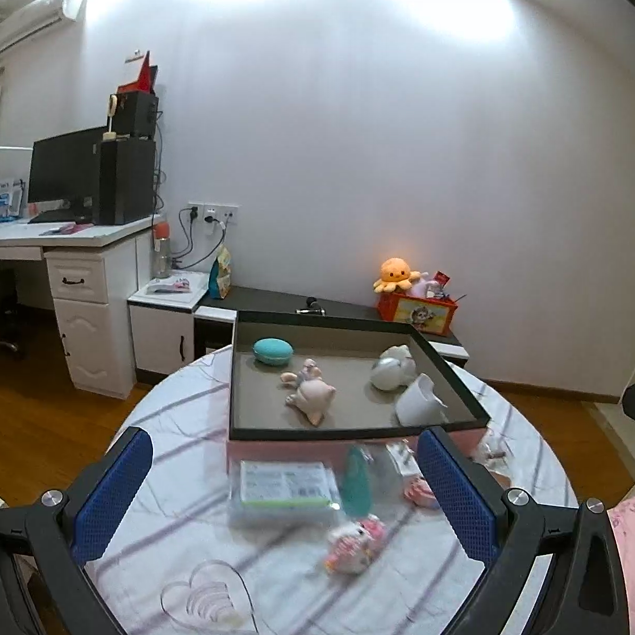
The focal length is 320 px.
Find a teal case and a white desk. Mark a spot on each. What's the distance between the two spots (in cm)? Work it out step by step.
Teal case: pixel (272, 351), depth ≈ 41.6 cm
White desk: pixel (80, 238), depth ≈ 93.4 cm
Difference across the image ≈ 78.5 cm
Depth difference = 93.4 − 41.6 = 51.8 cm
Distance = √(difference across the image² + depth difference²) = √(78.5² + 51.8²) = 94.1 cm
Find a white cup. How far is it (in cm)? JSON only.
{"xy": [420, 403], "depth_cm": 32.4}
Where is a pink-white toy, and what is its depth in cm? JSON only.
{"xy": [356, 543], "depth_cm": 18.7}
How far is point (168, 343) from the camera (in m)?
1.29
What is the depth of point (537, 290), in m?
1.39
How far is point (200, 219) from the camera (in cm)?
139.3
